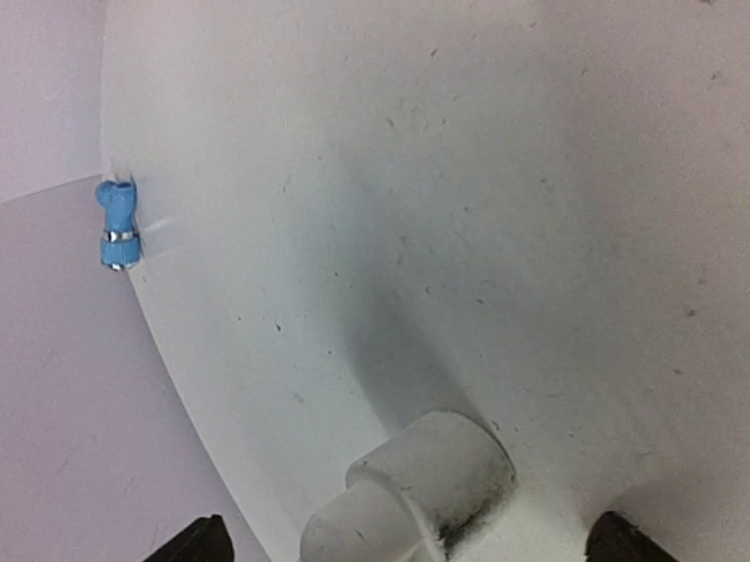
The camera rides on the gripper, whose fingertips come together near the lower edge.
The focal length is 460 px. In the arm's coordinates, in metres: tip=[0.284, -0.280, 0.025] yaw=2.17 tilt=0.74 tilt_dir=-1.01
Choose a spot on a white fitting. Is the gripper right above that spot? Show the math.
White fitting: at (431, 472)
Spot straight below the gripper: (418, 545)
Error right in the picture ≈ -0.007 m (as if seen from straight overhead; perspective puts the point's pixel right of the landing spot)
Error up in the picture ≈ 0.010 m
Picture right, in the arm's axes = (cos(yaw), sin(yaw)) = (cos(2.17), sin(2.17)) = (-0.564, 0.826)
Picture up, in the arm's axes = (-sin(yaw), cos(yaw)) = (-0.826, -0.564)
Move = error right × picture right + error up × picture up = -0.007 × (-0.564, 0.826) + 0.010 × (-0.826, -0.564) = (-0.004, -0.011) m
Goal = tip + move = (0.284, -0.280) + (-0.004, -0.011) = (0.280, -0.291) m
Length of the move = √((-0.004)² + (-0.011)²) = 0.012 m
Lined up (within 0.02 m)? 0.012 < 0.02, so yes
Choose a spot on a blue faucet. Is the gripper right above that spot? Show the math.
Blue faucet: at (114, 223)
Spot straight below the gripper: (418, 545)
Error right in the picture ≈ -0.378 m
Error up in the picture ≈ 0.023 m
Picture right, in the arm's axes = (cos(yaw), sin(yaw)) = (cos(2.17), sin(2.17)) = (-0.564, 0.826)
Picture up, in the arm's axes = (-sin(yaw), cos(yaw)) = (-0.826, -0.564)
Move = error right × picture right + error up × picture up = -0.378 × (-0.564, 0.826) + 0.023 × (-0.826, -0.564) = (0.194, -0.325) m
Goal = tip + move = (0.284, -0.280) + (0.194, -0.325) = (0.478, -0.605) m
Length of the move = √(0.194² + (-0.325)²) = 0.378 m
Lined up (within 0.02 m)? 0.378 ≥ 0.02, so no
